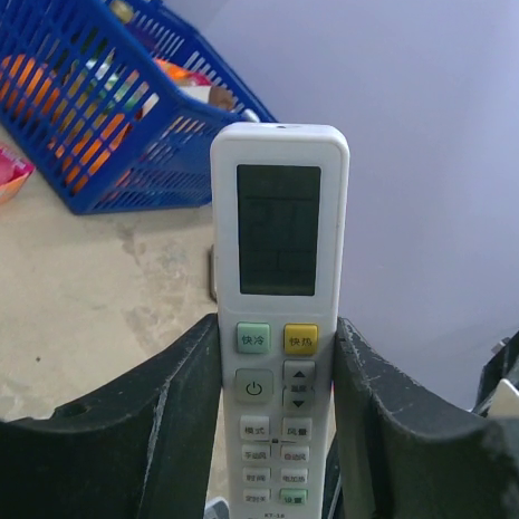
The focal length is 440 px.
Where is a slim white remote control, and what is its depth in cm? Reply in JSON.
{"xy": [280, 175], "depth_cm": 11.1}
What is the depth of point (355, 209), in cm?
81.5
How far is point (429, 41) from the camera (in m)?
0.74
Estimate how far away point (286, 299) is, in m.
0.13
